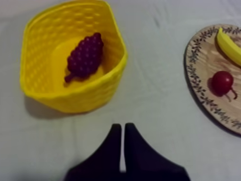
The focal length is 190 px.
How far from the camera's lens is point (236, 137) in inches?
12.80

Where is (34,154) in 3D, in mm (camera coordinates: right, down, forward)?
(-178, 132, 341)

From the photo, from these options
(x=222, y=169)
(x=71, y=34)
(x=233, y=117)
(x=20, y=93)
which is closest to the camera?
(x=222, y=169)

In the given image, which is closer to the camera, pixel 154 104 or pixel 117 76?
pixel 117 76

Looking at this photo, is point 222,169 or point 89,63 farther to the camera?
point 89,63

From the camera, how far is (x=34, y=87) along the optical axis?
32.8cm

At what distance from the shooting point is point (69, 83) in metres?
0.405

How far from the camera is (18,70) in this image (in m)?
0.439

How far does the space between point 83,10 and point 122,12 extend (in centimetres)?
14.3

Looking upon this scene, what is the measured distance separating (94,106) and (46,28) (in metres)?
0.223

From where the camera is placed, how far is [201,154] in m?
0.320

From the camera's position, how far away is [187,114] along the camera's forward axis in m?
0.360

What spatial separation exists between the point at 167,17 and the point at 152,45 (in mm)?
121

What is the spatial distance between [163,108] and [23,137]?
307 mm

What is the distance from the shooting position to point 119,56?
1.098ft

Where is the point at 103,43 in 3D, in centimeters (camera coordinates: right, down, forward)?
(-3.8, -10.6, 41.7)

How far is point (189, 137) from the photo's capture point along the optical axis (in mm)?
338

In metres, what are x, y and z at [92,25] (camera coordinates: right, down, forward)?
(-0.069, -0.159, 0.435)

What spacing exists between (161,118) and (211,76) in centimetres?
15.7

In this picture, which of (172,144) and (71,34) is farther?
(71,34)

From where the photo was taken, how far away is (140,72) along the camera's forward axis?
1.351 ft

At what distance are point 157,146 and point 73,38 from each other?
332mm

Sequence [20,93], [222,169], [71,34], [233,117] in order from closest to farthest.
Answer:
1. [222,169]
2. [233,117]
3. [20,93]
4. [71,34]
